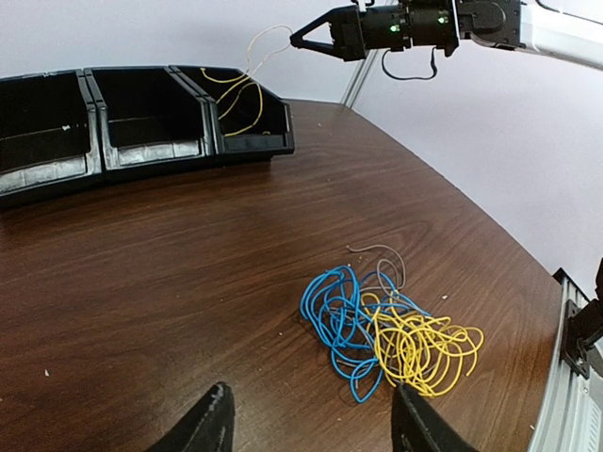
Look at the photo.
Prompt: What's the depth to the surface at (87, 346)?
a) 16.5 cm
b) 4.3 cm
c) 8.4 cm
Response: a

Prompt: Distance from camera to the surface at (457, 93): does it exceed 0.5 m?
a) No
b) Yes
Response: b

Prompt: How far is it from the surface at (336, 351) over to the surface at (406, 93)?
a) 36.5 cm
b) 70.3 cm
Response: b

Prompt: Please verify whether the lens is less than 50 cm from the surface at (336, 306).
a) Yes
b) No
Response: a

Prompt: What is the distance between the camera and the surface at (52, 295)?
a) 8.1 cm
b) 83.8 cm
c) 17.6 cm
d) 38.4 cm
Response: c

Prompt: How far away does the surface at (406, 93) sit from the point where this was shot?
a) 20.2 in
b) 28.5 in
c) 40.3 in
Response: b

